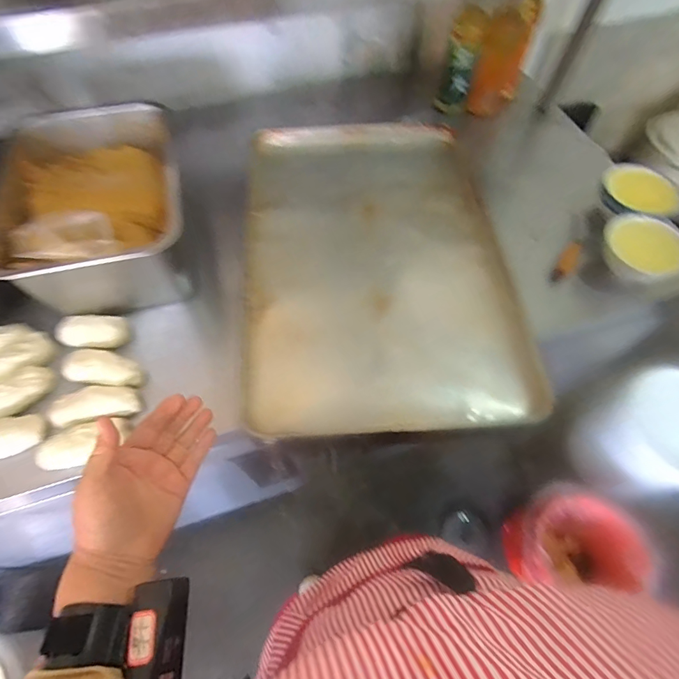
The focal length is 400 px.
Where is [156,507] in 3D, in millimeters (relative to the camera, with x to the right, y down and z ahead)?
(-157, 145, 343)

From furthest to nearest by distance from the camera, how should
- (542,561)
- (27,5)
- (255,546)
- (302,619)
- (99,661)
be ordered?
(255,546) > (542,561) > (27,5) > (302,619) > (99,661)

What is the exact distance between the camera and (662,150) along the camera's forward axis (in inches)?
48.42

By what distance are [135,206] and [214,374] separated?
1.025 feet

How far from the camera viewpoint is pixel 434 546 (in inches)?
17.33

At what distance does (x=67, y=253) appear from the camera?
50.0 centimetres

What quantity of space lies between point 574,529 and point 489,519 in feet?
0.74

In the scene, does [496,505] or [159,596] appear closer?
[159,596]

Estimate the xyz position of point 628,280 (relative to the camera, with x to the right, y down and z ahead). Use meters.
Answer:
(0.514, -0.105, 0.707)

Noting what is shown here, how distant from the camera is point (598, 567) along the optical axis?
110.0 cm

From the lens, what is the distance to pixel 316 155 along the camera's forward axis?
2.409 feet

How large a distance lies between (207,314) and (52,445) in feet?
1.05

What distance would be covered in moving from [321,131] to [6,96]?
2.269 feet

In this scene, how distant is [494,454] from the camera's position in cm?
127.9

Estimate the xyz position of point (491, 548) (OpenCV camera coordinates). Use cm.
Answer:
(45.5, 62.5, 119.1)

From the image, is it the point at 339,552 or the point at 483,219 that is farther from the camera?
the point at 339,552

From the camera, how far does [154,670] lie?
0.840ft

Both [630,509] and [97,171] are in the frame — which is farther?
[630,509]

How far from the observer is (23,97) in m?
0.86

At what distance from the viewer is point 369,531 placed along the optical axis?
1.25 m

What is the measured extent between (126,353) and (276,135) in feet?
1.57

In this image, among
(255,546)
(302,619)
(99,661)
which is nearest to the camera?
(99,661)
